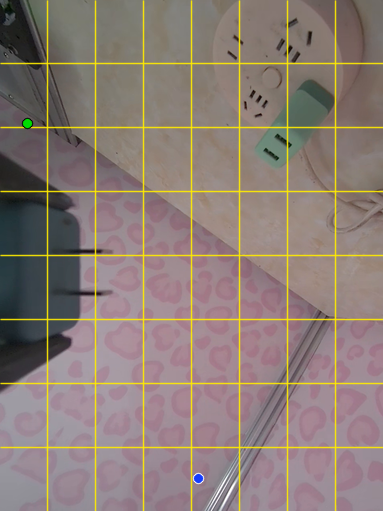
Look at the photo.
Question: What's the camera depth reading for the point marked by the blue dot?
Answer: About 60.8 cm.

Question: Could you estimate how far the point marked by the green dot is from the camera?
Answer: It's 66.0 cm away.

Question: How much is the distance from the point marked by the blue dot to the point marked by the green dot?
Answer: It comes to 90.8 cm.

